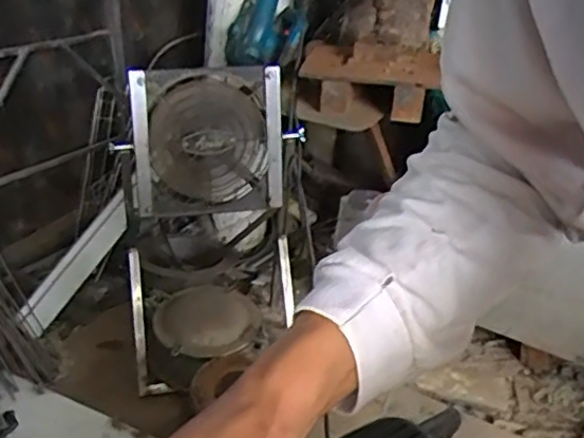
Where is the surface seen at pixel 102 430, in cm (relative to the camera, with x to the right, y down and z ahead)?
(-36.6, 40.9, 122.5)

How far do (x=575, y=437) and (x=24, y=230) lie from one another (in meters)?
1.336

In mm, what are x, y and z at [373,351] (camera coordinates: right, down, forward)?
(40, 66, 321)

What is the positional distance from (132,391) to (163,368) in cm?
11.3

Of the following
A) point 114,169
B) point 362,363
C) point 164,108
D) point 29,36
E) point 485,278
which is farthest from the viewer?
point 114,169

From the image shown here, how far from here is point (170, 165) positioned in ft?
4.321

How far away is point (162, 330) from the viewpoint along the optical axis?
1334 millimetres

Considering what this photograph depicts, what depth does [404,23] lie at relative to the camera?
1.477 meters

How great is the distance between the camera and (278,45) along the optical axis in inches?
63.48

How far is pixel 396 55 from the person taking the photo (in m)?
1.406

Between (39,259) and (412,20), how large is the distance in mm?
1074

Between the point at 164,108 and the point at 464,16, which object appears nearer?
the point at 464,16

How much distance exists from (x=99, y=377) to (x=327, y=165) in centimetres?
96.3

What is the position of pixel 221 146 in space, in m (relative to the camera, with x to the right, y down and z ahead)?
(-0.139, -0.143, 1.255)

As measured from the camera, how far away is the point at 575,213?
36.0 centimetres

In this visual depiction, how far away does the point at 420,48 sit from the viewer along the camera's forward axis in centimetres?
154.0

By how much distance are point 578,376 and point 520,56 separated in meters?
1.383

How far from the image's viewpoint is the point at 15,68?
1.382m

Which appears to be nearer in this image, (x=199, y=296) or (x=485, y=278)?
(x=485, y=278)

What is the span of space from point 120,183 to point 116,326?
45.6 centimetres

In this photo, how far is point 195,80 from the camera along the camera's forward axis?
48.32 inches

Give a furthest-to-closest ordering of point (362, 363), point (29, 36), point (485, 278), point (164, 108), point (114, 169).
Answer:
point (114, 169) → point (29, 36) → point (164, 108) → point (485, 278) → point (362, 363)

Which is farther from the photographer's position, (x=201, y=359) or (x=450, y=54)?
(x=201, y=359)
